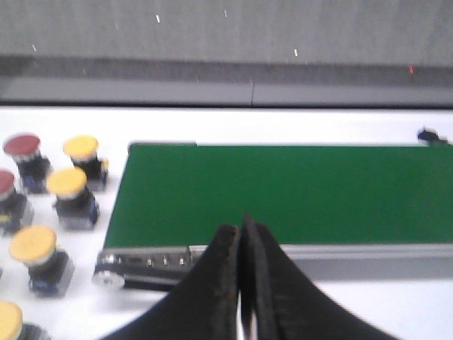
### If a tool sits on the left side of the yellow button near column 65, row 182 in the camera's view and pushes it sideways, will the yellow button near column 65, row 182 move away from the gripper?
no

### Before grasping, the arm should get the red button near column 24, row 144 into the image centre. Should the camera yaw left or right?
left

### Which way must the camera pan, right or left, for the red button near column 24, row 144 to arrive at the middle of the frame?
left

